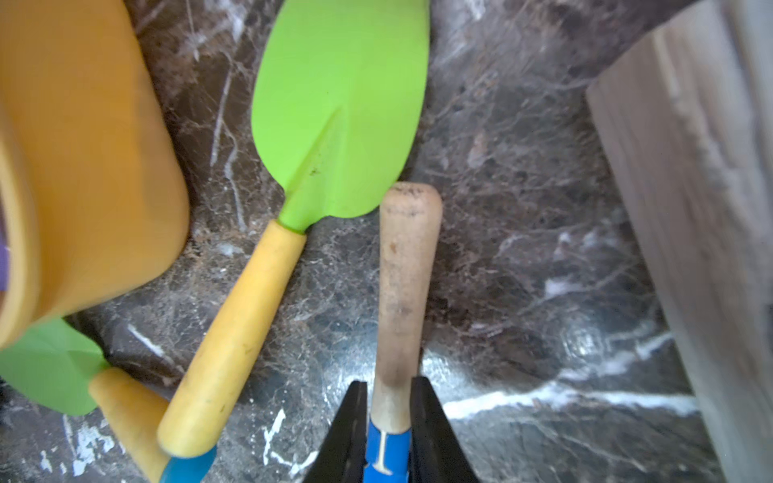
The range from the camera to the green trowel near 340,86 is 10.7 cm.
